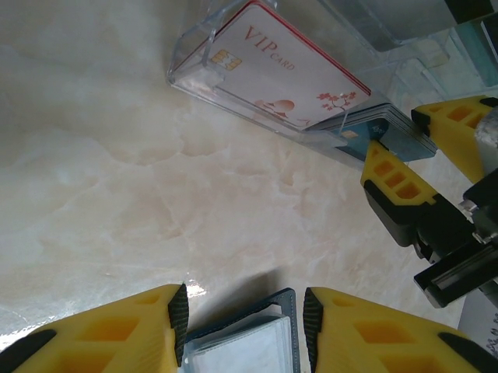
[INFO] TCP advance needed to reach the pale VIP card at (277, 71) (cm): 8
[INFO] the pale VIP card at (277, 71) in-plane fingertip correction (cm): right: 1; up: 6
